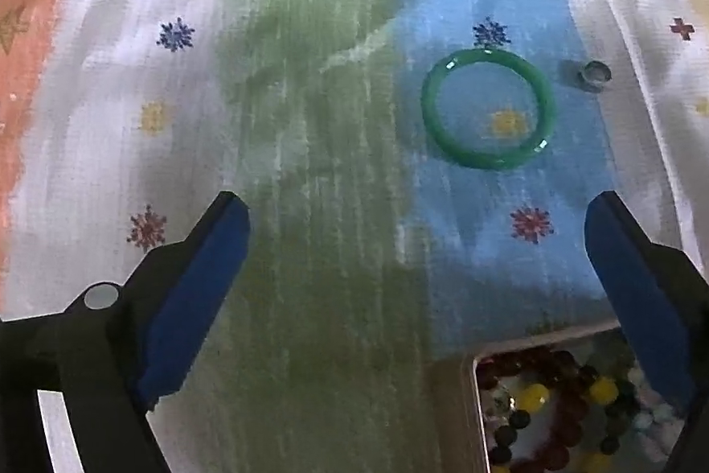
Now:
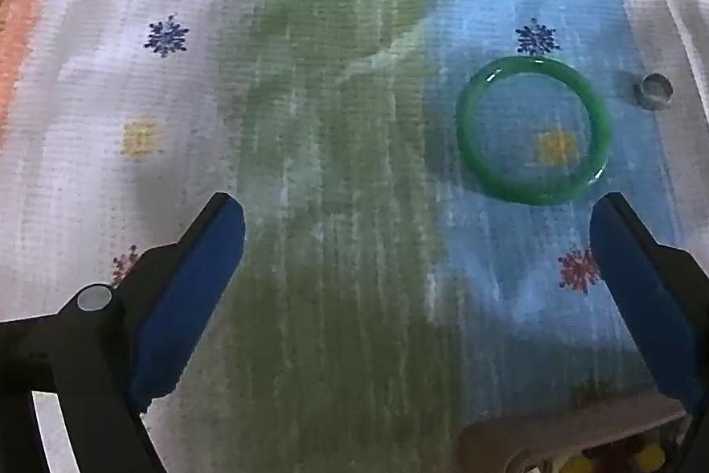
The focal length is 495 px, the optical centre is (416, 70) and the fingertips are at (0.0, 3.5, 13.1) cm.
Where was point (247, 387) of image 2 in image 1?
[245, 321]
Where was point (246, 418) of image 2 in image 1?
[244, 349]
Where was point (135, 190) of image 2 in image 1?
[150, 159]
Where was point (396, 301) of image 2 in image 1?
[372, 247]
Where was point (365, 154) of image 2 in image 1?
[344, 129]
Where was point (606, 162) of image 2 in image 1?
[551, 136]
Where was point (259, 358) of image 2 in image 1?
[255, 295]
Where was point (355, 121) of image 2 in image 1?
[335, 102]
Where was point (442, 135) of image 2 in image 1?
[409, 113]
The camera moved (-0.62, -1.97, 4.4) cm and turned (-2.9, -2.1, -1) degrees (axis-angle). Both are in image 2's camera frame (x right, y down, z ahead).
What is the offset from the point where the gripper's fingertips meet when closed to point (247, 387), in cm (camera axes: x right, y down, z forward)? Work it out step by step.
In image 1: (245, 321)
Lens distortion: too large to triangulate
Depth ≈ 15.0 cm
Right of the camera ≈ -6.3 cm
Down from the camera ≈ 11.9 cm
Offset = (right, down, depth) − fingertips = (-6.3, 11.9, 15.0) − (0.0, 3.5, 13.1) = (-6.3, 8.4, 1.9) cm
Between the fingers? no
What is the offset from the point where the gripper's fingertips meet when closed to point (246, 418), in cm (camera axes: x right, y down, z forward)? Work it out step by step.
In image 1: (244, 349)
Lens distortion: too large to triangulate
Depth ≈ 14.3 cm
Right of the camera ≈ -6.3 cm
Down from the camera ≈ 13.0 cm
Offset = (right, down, depth) − fingertips = (-6.3, 13.0, 14.3) − (0.0, 3.5, 13.1) = (-6.3, 9.5, 1.2) cm
Between the fingers? no
